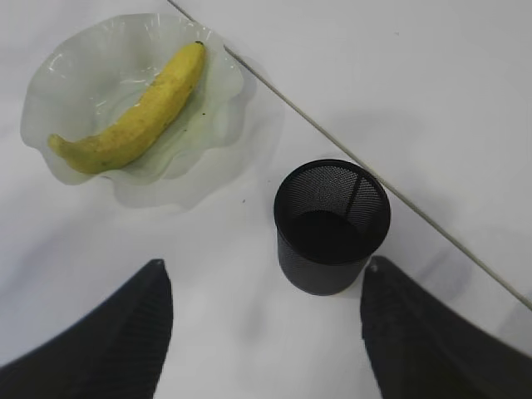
(1) Measure the sideways offset of the black pen holder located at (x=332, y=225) from the jaws. No need to be exact. Answer in a sentence.
Solution: Relative to the jaws, the side-to-side position of the black pen holder is 0.07 metres right.
(2) Align with the banana: left or right? Answer in a sentence.
Solution: Aligning the TCP with the banana requires a shift to the left.
(3) Distance from the jaw tips to the banana along the approach axis? No need to be exact. Answer in a sentence.
Solution: Along the tool axis, the banana sits beyond the tool tip by 0.32 metres.
